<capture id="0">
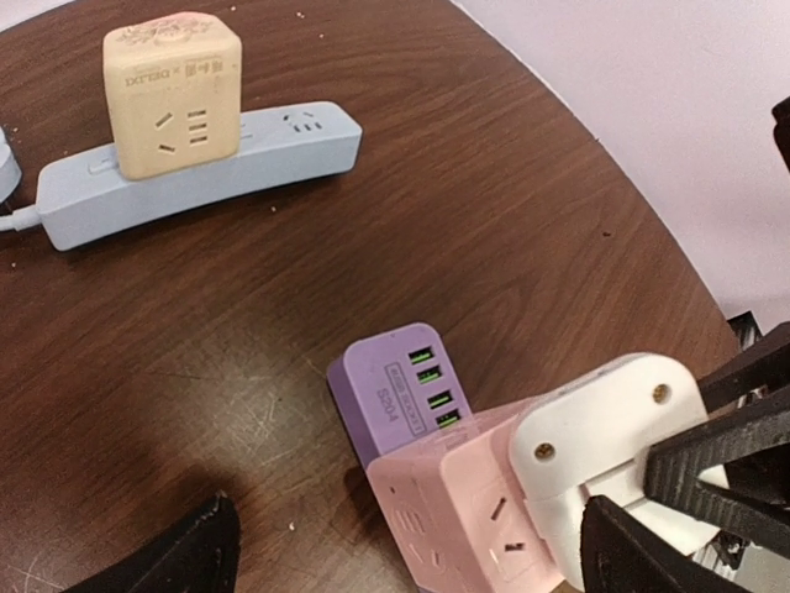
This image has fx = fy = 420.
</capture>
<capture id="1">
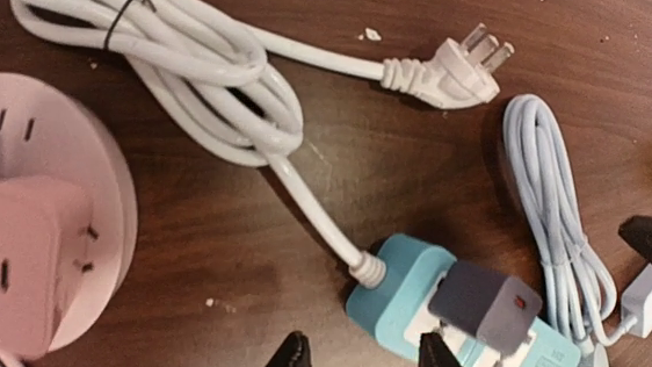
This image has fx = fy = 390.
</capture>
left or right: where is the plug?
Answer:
right
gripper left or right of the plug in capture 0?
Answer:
right
